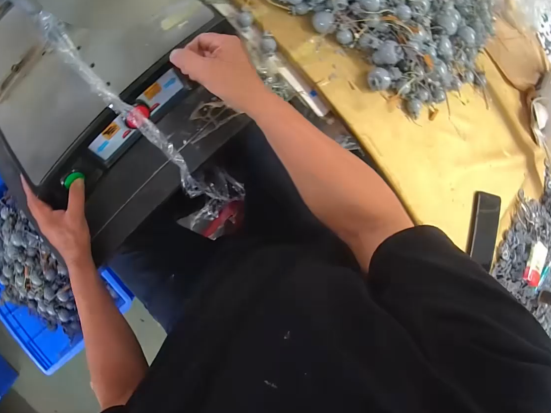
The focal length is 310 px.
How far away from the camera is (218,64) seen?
1.125 ft

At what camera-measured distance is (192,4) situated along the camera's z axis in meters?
0.357

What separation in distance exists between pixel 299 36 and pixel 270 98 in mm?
159

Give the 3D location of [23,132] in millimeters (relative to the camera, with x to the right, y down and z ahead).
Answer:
(-374, -106, 328)

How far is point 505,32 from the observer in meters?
0.465

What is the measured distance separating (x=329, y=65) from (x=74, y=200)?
1.410ft

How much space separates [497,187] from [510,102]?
7.94 inches

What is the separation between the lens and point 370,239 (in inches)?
13.80

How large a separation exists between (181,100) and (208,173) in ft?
1.667

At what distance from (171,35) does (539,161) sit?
798mm

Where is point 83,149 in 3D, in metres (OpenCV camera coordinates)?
(-0.280, -0.081, 0.376)

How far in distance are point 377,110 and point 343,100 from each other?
5.9 centimetres

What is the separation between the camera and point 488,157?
18.67 inches

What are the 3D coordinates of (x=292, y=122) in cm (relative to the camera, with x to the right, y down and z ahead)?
(1.9, -9.7, 34.6)

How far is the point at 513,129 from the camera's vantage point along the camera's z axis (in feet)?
1.597

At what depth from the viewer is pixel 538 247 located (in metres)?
0.452

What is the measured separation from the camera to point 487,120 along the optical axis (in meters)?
0.475

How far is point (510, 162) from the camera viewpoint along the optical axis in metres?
0.484
